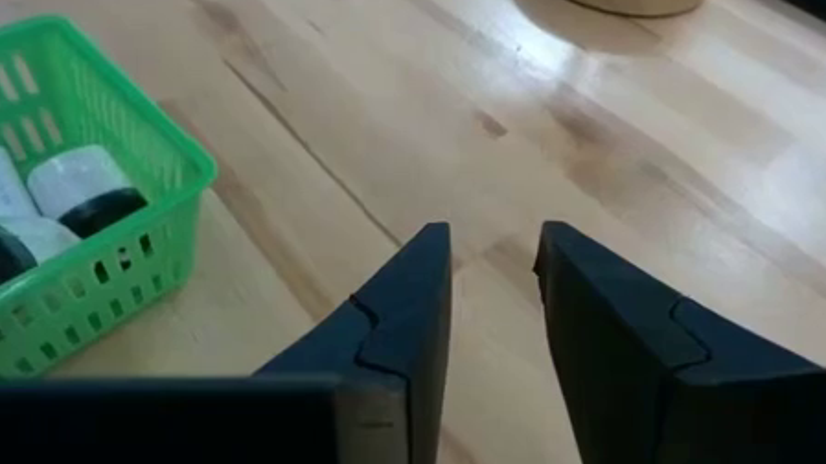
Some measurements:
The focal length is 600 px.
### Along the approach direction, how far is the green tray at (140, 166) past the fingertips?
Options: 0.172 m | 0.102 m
0.102 m

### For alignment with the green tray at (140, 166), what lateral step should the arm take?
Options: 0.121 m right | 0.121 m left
0.121 m left

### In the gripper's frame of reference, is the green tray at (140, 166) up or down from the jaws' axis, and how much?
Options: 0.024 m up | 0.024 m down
0.024 m down

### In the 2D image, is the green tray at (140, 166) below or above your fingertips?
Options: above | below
above

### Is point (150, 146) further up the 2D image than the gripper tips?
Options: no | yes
yes

